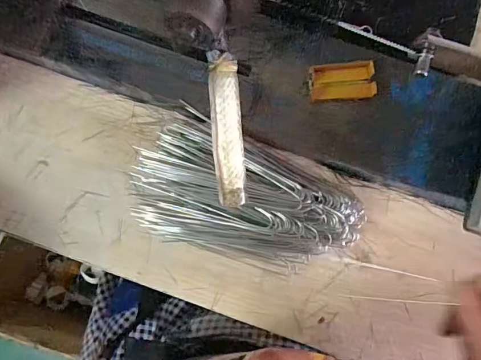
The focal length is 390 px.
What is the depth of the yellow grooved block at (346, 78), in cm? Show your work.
Edge pixels: (308, 88), (375, 81)
Physical size ≈ 5.7 cm
Size in the image = √((375 − 308)² + (88 − 81)²) = 67 px
Depth = focal length × physical size ÷ size in the image = 390 × 5.7 ÷ 67 = 33.2 cm
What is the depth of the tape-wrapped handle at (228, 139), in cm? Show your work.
Edge pixels: (220, 51), (232, 208)
Physical size ≈ 9.5 cm
Size in the image = √((232 − 220)² + (208 − 51)²) = 157 px
Depth = focal length × physical size ÷ size in the image = 390 × 9.5 ÷ 157 = 23.6 cm
